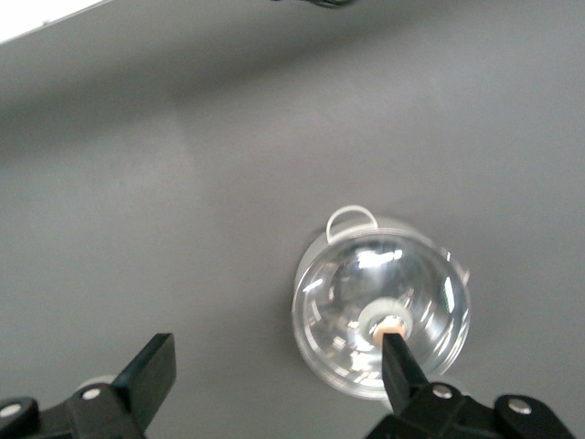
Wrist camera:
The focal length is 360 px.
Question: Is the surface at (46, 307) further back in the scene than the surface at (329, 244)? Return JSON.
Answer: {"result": true}

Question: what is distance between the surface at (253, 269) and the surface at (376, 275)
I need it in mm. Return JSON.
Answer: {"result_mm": 210}

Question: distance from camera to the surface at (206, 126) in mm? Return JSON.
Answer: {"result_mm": 594}

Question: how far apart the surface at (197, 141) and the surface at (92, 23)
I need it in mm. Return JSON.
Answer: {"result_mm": 261}

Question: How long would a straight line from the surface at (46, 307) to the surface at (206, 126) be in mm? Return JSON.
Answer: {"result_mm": 450}

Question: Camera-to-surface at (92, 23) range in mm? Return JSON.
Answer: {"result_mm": 583}

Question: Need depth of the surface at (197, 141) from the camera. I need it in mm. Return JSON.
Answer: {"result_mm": 597}

